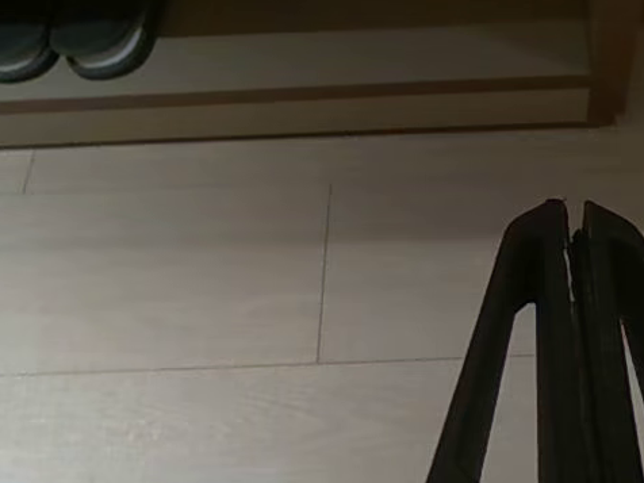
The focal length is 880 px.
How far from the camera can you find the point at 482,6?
870mm

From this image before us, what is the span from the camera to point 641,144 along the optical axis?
0.840 metres

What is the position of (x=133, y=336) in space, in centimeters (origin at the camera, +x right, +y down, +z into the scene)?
(-16.4, 8.6, 83.8)

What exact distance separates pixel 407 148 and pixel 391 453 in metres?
0.315

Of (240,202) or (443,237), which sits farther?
(240,202)

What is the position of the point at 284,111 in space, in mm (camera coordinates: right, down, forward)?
(-31, -126, 883)

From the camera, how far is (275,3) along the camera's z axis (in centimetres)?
92.2

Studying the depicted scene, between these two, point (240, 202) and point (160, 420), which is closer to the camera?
point (160, 420)

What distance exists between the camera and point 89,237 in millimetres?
905

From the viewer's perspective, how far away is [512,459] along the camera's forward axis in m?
0.684

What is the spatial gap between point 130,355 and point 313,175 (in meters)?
0.241

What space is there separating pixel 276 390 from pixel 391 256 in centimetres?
16.2

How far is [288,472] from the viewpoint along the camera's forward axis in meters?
0.739

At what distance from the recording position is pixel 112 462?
0.778m

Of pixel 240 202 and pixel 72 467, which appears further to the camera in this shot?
pixel 240 202

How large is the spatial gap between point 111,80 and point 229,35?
120 mm

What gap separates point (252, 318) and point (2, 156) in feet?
1.110

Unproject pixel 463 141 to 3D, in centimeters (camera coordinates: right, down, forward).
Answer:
(14.4, -10.1, 88.2)

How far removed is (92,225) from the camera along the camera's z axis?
2.991 ft

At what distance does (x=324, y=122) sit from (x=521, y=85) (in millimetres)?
200

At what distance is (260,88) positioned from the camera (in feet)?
2.851
